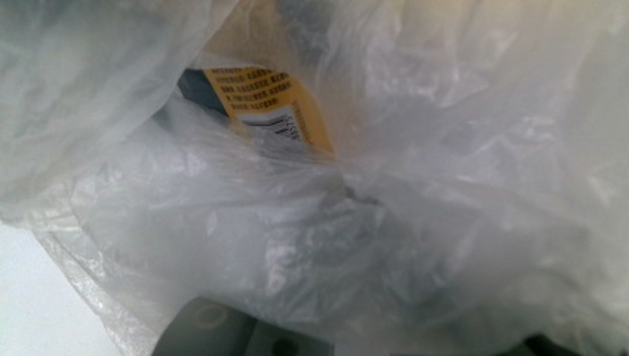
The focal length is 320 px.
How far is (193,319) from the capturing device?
53 millimetres

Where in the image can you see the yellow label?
(278,104)

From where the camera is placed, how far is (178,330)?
51 millimetres

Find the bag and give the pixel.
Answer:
(445, 223)

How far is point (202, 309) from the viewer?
0.180 feet

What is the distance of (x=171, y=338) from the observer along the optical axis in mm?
49
